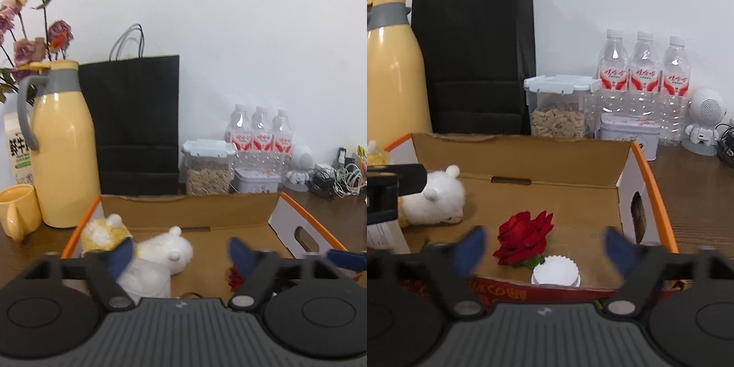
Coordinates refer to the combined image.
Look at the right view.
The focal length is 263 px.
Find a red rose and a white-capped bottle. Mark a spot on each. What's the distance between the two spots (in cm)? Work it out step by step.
Red rose: pixel (526, 237), depth ≈ 21.8 cm
White-capped bottle: pixel (556, 274), depth ≈ 19.1 cm
Gap in the image plane ≈ 3.4 cm
Depth gap = 21.8 − 19.1 = 2.7 cm
Total distance = √(gap in the image plane² + depth gap²) = √(3.4² + 2.7²) = 4.3 cm
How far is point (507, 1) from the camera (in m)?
0.384
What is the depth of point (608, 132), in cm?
43.8
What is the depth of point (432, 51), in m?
0.467
